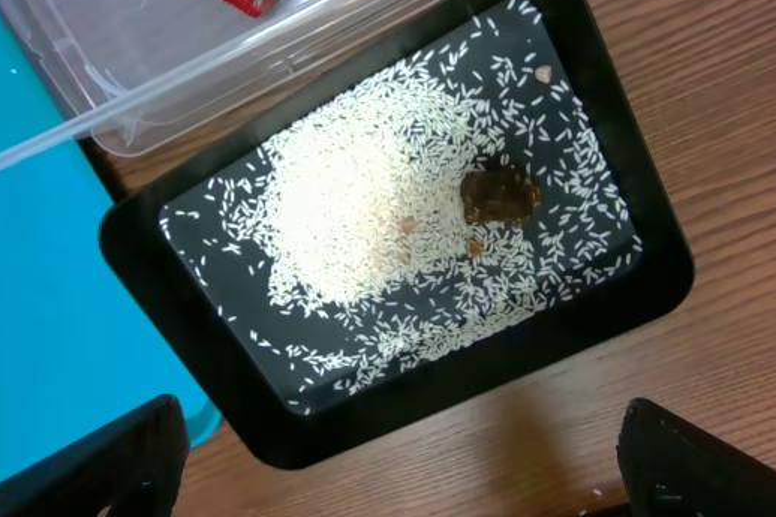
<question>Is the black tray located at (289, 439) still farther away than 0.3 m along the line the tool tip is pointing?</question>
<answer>no</answer>
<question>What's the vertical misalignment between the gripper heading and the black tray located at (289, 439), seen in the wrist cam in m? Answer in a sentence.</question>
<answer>Measured in the wrist cam image, the black tray located at (289, 439)'s vertical distance from the end effector's aim line is 0.175 m down.</answer>
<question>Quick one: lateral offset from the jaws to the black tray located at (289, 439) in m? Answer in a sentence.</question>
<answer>Taken left-right from the claw, the black tray located at (289, 439) is located 0.073 m left.</answer>
